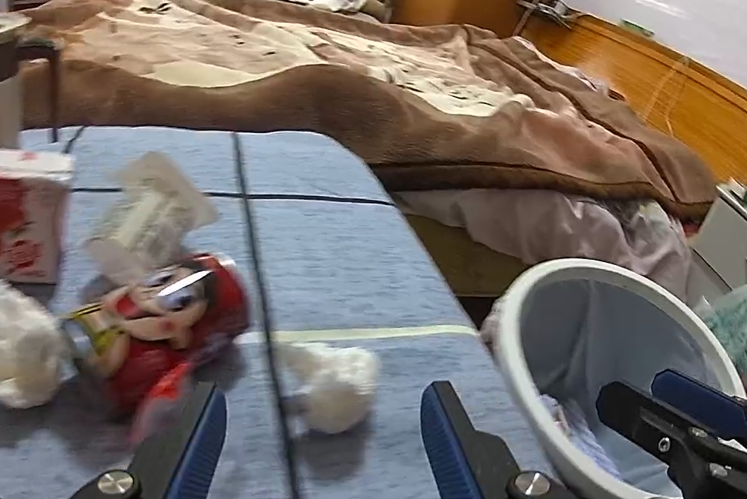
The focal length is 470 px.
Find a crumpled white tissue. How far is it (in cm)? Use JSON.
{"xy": [337, 385], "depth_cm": 19.4}
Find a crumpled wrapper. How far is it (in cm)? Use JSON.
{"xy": [149, 212], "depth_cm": 24.5}
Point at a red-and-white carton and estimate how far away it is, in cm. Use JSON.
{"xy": [25, 225], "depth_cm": 22.3}
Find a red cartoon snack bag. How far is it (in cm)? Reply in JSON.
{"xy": [160, 330], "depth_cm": 18.8}
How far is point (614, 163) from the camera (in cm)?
79.1
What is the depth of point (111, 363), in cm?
17.0
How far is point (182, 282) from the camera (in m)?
0.204
